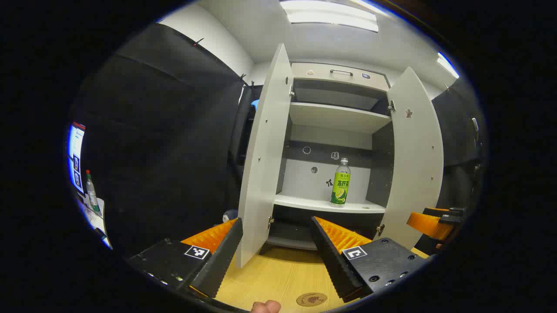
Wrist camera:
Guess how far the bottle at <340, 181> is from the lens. 45.9 centimetres
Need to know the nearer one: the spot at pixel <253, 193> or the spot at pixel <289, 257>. The spot at pixel <253, 193>
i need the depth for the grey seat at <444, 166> Not found
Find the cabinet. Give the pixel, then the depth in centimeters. <335, 74>, 50.5 centimetres
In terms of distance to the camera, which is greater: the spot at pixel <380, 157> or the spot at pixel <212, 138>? The spot at pixel <212, 138>
